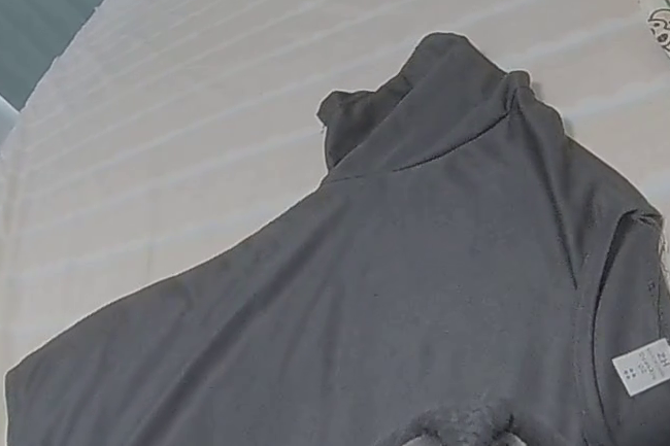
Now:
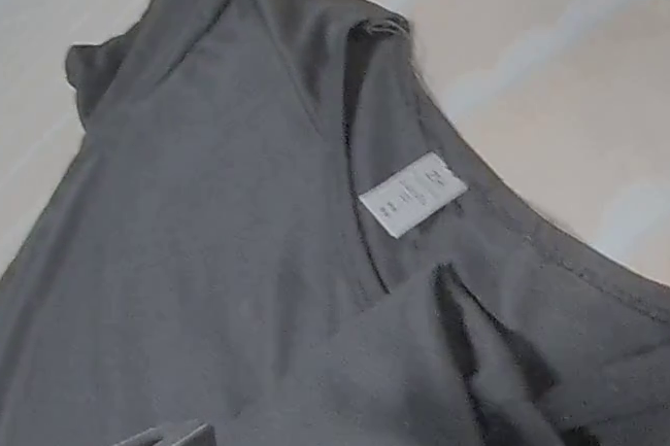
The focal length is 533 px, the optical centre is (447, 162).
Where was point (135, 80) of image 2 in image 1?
[390, 146]
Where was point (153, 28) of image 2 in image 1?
[412, 103]
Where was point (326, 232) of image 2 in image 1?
[566, 364]
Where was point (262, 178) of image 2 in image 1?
[517, 297]
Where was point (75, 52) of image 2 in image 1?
[336, 96]
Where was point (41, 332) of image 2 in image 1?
[260, 332]
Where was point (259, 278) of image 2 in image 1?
[504, 377]
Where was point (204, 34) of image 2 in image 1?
[470, 138]
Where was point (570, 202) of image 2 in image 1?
out of view
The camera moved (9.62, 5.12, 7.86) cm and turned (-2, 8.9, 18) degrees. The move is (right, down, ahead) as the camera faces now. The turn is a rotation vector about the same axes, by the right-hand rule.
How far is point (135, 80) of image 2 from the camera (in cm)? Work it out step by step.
In image 1: (390, 146)
Lens distortion: too large to triangulate
Estimated depth ≈ 31.7 cm
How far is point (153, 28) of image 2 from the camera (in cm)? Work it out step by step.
In image 1: (412, 103)
Lens distortion: too large to triangulate
Estimated depth ≈ 33.0 cm
